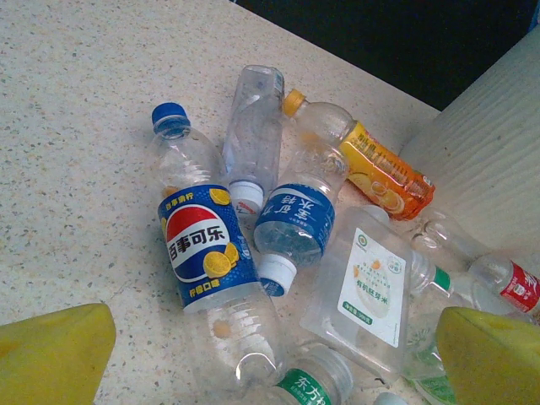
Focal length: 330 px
If I crop the image to keep only what lies left of the gripper, will the orange juice bottle at (389, 181) still be in the crop? no
Suppose the orange juice bottle at (389, 181) stays put and the white-labelled bottle at (251, 147) is blown away from it. Would the white-labelled bottle at (251, 147) drift to the right in the photo? no
